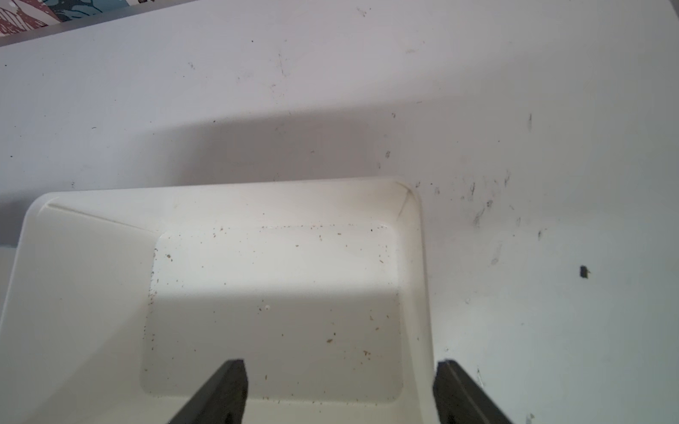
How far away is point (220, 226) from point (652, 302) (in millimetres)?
321

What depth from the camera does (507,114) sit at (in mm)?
238

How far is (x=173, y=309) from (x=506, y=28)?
362 mm

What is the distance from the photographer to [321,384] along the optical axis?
0.687 feet

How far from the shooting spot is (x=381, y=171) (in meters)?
0.239

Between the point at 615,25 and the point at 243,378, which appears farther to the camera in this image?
the point at 615,25

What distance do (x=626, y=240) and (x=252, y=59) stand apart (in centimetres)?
33.8

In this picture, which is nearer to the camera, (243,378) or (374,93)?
(243,378)

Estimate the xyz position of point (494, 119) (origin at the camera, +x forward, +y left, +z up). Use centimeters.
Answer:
(23.9, -12.8, 7.2)

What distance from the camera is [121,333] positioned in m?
0.209

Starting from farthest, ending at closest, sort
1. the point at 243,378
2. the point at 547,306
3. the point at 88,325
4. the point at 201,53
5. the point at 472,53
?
the point at 201,53, the point at 472,53, the point at 547,306, the point at 88,325, the point at 243,378

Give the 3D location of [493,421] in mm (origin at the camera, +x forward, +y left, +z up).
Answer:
(69, -37, -47)

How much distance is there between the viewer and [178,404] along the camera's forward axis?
216 mm

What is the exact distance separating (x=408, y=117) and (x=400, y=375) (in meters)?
0.189

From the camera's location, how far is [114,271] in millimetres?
204

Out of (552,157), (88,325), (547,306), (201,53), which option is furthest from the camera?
(201,53)

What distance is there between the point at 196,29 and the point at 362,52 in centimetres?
17.4

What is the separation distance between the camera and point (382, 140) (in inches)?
9.64

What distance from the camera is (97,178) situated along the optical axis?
0.265 metres

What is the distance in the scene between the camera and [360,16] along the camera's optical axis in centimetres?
27.5

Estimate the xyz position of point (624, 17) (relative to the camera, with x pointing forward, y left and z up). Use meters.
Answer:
(0.246, -0.243, 0.155)

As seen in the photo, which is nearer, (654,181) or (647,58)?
(654,181)

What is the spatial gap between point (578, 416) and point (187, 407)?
0.786 feet
